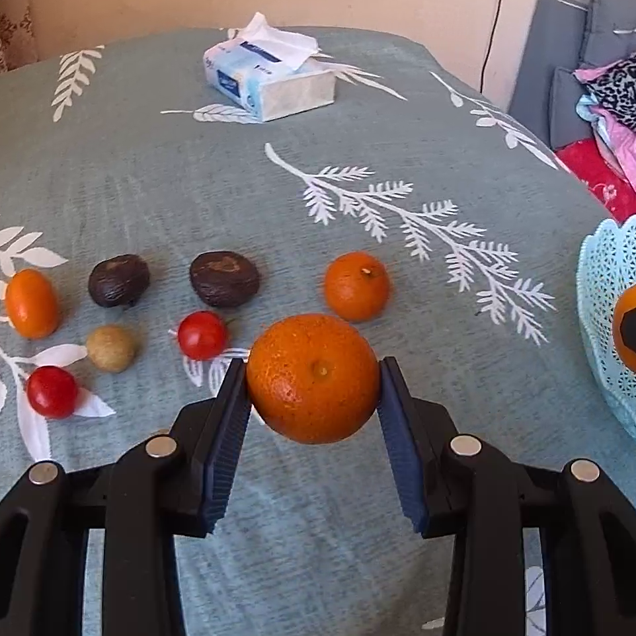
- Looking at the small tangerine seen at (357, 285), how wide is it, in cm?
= 3.9
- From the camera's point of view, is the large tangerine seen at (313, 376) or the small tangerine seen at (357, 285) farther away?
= small tangerine
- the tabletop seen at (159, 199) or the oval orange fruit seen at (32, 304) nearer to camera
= oval orange fruit
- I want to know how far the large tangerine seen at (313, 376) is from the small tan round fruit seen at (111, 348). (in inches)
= 5.3
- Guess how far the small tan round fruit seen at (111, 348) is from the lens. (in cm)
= 19.0
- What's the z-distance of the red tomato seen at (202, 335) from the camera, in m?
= 0.202
